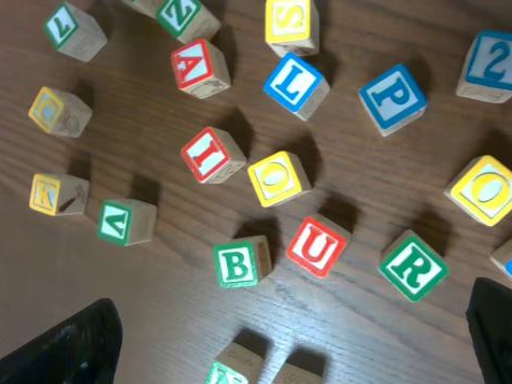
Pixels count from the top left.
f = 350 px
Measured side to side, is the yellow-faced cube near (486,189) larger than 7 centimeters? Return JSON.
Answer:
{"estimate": false}
